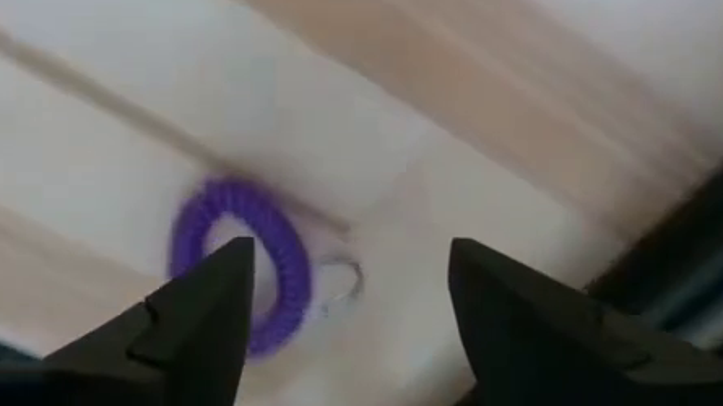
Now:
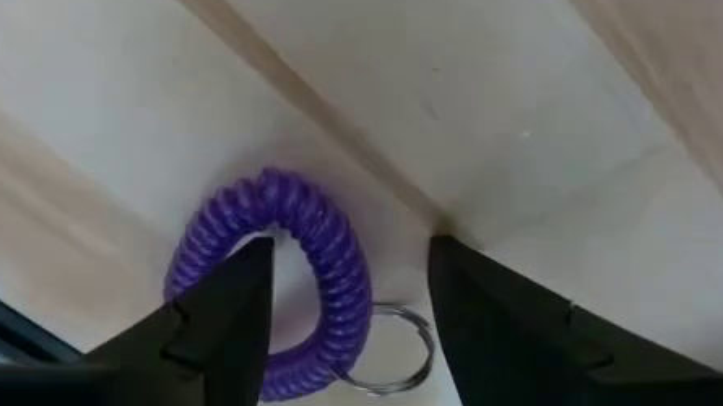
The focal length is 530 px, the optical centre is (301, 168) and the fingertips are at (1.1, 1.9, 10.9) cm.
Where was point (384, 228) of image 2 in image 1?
[299, 205]
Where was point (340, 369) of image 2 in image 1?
[298, 321]
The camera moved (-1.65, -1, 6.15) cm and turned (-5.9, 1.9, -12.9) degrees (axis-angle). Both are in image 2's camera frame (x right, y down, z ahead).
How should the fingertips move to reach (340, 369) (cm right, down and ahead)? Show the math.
Same point in image 1: (298, 321)
Lens distortion: small
Corrected for the turn = (298, 321) rotated by (5.9, -1.9, 12.9) degrees = (254, 258)
Parallax in y = 258 - 369 = -111 px
Pixels from centre = 258 - 168 = 90 px
Depth = (focal length × move down - pixels from centre × move ahead) / parallax = (530 × (-1) - 90 × 6.15) / (-111) = (-530 - 553.5) / (-111) = -1083.5 / (-111) = 9.8 cm
Right of the camera = (x - centre x) × depth / focal length = (340 - 301) × 9.8 / 530 = 0.7 cm
Down from the camera = (y - centre y) × depth / focal length = (369 - 168) × 9.8 / 530 = 3.7 cm
From the fingertips = (right, down, depth) - fingertips = (0.7, 3.7, 9.8) - (1.1, 1.9, 10.9) = (-0.4, 1.8, -1.1) cm
Between the fingers? maybe
